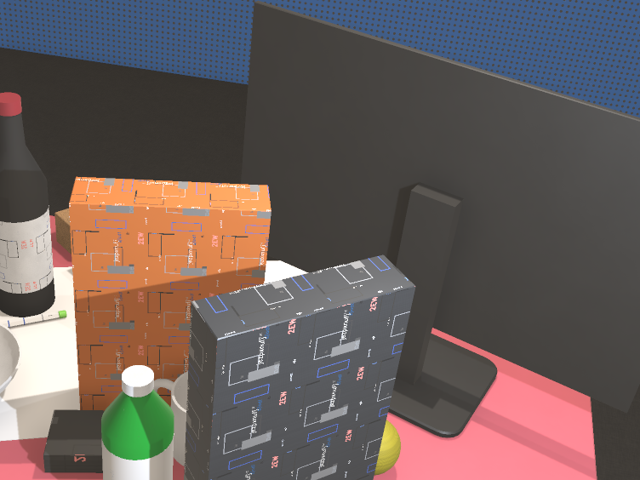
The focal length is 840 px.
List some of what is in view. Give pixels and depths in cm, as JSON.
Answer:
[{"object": "bottle", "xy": [138, 437], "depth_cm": 79.1}, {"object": "box", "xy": [74, 442], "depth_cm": 91.7}, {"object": "monitor", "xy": [461, 209], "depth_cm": 96.6}]

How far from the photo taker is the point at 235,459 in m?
0.748

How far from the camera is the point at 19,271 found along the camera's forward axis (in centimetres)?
108.2

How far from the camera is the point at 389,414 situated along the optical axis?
3.452ft

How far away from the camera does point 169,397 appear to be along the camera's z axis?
98.5 cm

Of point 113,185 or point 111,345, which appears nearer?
point 113,185

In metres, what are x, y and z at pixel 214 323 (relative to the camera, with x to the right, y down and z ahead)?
(-0.084, 0.067, 0.671)

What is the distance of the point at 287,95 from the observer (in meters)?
1.023

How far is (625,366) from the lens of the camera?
3.102ft

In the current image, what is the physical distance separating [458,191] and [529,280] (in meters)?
0.131

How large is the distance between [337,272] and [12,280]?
53.6 centimetres

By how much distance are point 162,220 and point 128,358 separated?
188 millimetres

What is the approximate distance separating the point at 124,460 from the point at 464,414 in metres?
0.443

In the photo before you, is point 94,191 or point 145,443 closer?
point 145,443

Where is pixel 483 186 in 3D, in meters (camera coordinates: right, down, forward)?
(0.183, -0.059, 0.939)

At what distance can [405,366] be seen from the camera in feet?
3.535

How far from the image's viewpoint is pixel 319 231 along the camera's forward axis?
3.574ft

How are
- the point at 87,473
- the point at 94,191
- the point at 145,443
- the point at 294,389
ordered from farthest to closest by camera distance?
1. the point at 87,473
2. the point at 94,191
3. the point at 145,443
4. the point at 294,389
